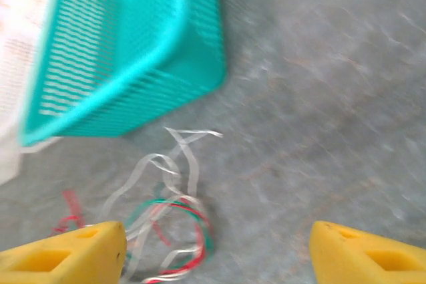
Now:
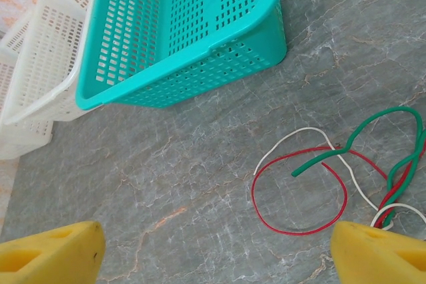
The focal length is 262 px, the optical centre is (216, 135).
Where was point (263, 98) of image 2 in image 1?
[206, 124]
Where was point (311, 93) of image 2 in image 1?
[249, 117]
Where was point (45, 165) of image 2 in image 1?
[14, 199]
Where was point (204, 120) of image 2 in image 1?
[154, 148]
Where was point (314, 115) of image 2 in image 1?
[251, 140]
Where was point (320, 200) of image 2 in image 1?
[257, 231]
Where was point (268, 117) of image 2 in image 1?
[210, 143]
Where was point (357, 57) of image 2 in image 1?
[290, 78]
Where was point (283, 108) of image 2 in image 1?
[224, 133]
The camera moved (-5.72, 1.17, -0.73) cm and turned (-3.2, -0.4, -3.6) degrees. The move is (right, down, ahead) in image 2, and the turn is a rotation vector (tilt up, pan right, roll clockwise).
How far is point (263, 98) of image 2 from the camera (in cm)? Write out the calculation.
Same point in image 1: (206, 124)
Lens distortion: small
Corrected for the turn = (206, 124) rotated by (3.2, 0.4, 3.6) degrees = (209, 109)
Parallax in x = 209 − 263 = -54 px
Pixels from centre = 209 − 216 = -7 px
Depth = (focal length × move right − pixels from centre × move ahead) ÷ parallax = (262 × (-5.72) − (-7) × (-0.73)) ÷ (-54) = (-1498.64 − 5.11) ÷ (-54) = -1503.75 ÷ (-54) = 27.8 cm
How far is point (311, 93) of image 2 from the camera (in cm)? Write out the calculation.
Same point in image 1: (249, 117)
Lens distortion: small
Corrected for the turn = (249, 117) rotated by (3.2, 0.4, 3.6) degrees = (253, 104)
Parallax in x = 253 − 311 = -58 px
Pixels from centre = 253 − 216 = 37 px
Depth = (focal length × move right − pixels from centre × move ahead) ÷ parallax = (262 × (-5.72) − 37 × (-0.73)) ÷ (-58) = (-1498.64 − (-27.01)) ÷ (-58) = -1471.63 ÷ (-58) = 25.4 cm
